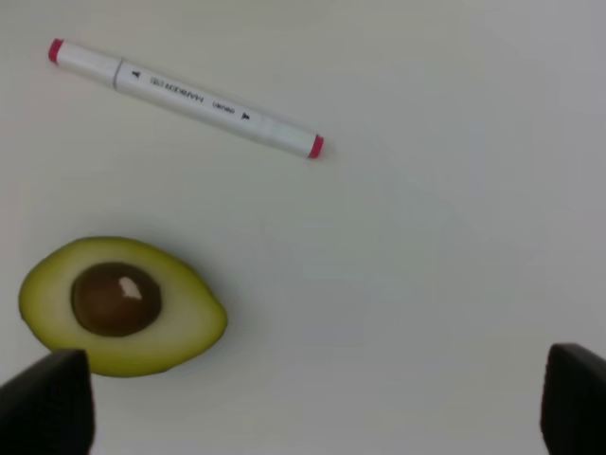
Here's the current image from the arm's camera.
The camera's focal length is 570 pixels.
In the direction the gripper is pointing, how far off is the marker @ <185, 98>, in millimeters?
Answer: 235 mm
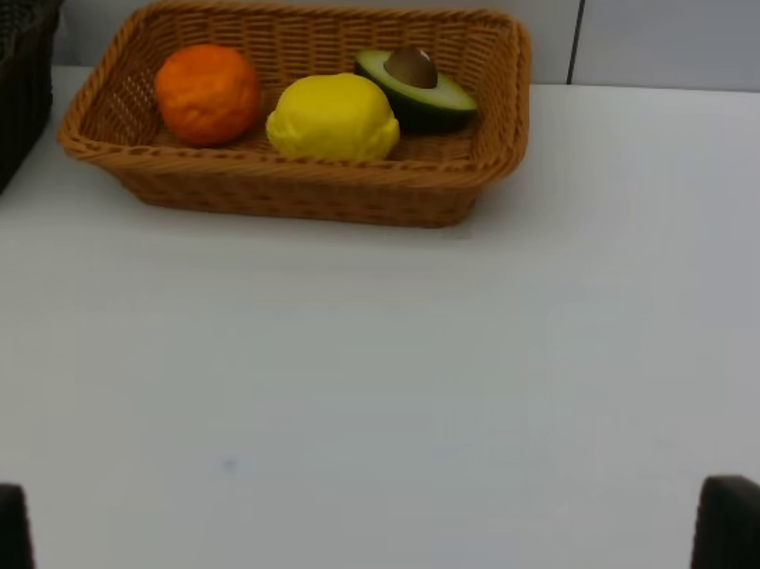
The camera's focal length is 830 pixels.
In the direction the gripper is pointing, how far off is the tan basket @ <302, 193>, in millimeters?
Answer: 422 mm
